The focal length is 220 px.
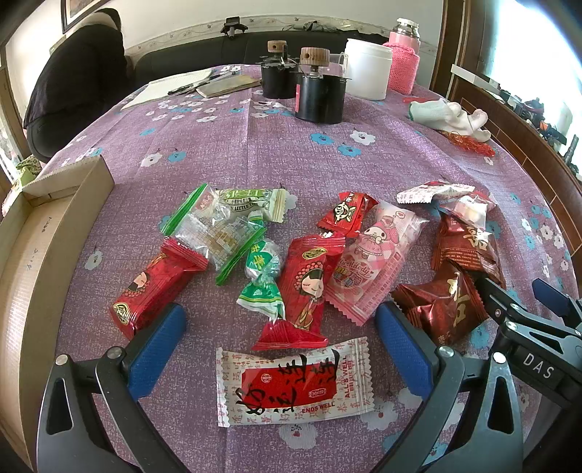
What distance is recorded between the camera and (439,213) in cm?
15.3

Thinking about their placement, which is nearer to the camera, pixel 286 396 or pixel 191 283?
pixel 286 396

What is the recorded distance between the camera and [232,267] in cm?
12.7

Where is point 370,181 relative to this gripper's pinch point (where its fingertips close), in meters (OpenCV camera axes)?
(0.075, -0.082, 0.043)

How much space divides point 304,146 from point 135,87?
65.07 inches

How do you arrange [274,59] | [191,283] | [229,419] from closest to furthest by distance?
[229,419]
[191,283]
[274,59]

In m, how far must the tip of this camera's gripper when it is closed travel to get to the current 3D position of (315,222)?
0.06

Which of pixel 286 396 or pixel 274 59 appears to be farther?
pixel 274 59

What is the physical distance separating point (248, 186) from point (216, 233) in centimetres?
6.5

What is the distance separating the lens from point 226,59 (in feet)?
3.35

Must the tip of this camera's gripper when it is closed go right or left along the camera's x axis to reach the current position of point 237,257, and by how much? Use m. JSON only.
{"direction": "left", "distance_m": 0.023}

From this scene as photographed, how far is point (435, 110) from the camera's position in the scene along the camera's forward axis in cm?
21.7

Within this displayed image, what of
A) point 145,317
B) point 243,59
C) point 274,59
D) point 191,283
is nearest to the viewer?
point 145,317

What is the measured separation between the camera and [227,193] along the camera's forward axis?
0.14m

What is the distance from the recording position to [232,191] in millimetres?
144

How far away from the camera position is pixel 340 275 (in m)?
0.12

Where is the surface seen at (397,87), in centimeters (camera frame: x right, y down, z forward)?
(24.7, -32.1, 34.8)

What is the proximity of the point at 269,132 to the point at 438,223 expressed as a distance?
0.18 metres

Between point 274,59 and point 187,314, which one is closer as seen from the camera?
point 187,314

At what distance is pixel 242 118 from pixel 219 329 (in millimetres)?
235

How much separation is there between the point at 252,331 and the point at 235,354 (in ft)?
0.06

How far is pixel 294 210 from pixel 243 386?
115 millimetres

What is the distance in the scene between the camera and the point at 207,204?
12.3cm

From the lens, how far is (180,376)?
0.09 meters

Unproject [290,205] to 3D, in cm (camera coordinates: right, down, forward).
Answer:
(0.7, -2.3, 15.8)

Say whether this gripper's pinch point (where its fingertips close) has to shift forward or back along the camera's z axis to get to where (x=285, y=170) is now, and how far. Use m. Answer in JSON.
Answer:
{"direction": "forward", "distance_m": 0.050}

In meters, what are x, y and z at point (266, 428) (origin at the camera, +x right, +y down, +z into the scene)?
(-0.007, 0.089, 0.077)
